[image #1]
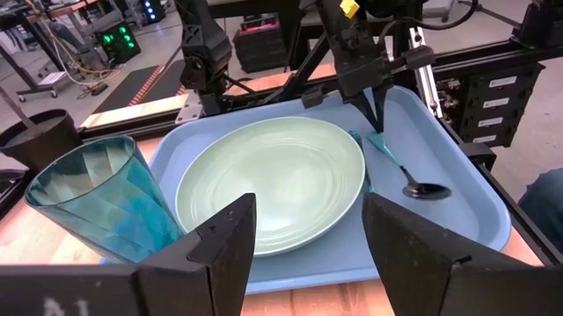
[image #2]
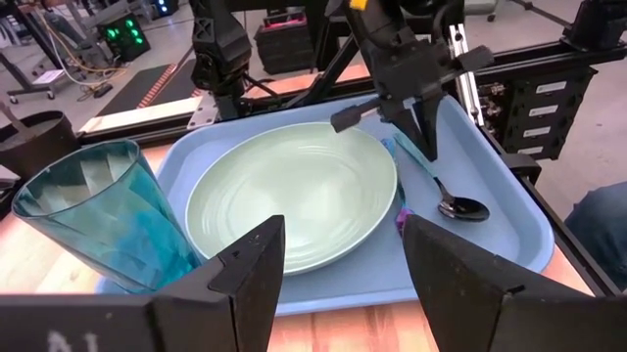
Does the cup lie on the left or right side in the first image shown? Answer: left
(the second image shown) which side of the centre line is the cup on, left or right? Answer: left
